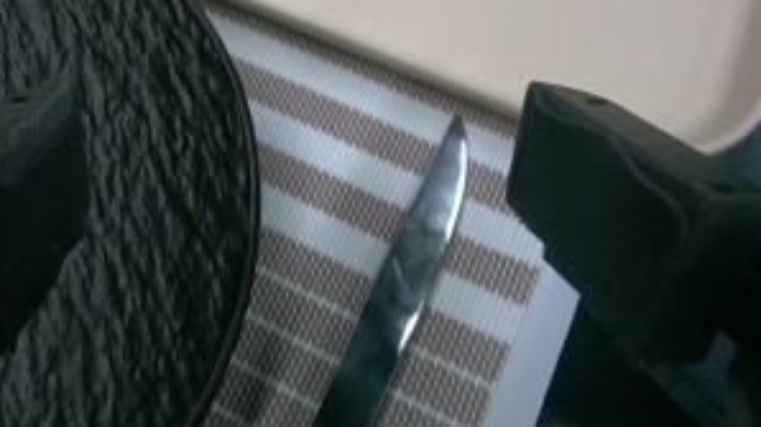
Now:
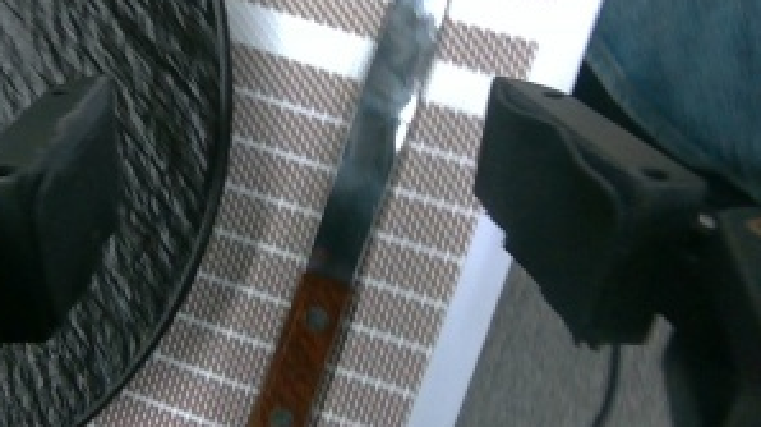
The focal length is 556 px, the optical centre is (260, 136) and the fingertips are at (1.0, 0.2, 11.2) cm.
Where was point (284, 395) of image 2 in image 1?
out of view
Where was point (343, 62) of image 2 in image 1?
[357, 258]
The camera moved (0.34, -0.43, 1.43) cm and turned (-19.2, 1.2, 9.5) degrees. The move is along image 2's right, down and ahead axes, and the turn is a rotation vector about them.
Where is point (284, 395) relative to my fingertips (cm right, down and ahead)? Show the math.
Same point in image 1: out of view, so can't triangulate
Depth by eye ≈ 14.2 cm
Right of the camera = (x - centre x) * depth / focal length = (284 - 260) * 14.2 / 556 = 0.6 cm
Down from the camera = (y - centre y) * depth / focal length = (395 - 136) * 14.2 / 556 = 6.6 cm
From the fingertips = (right, down, depth) - fingertips = (0.6, 6.6, 14.2) - (1.0, 0.2, 11.2) = (-0.4, 6.4, 3.0) cm
Between the fingers? no
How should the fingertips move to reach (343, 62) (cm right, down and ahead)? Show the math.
Same point in image 1: (357, 258)
Lens distortion: small
With the camera's turn undone = (357, 258) rotated by (19.2, -1.2, -9.5) degrees = (347, 54)
Parallax in y = 54 - 62 = -8 px, too small to triangulate
Depth by eye ≈ 14.7 cm
Right of the camera = (x - centre x) * depth / focal length = (343 - 260) * 14.7 / 556 = 2.2 cm
Down from the camera = (y - centre y) * depth / focal length = (62 - 136) * 14.7 / 556 = -2.0 cm
From the fingertips = (right, down, depth) - fingertips = (2.2, -2.0, 14.7) - (1.0, 0.2, 11.2) = (1.2, -2.2, 3.5) cm
Between the fingers? no
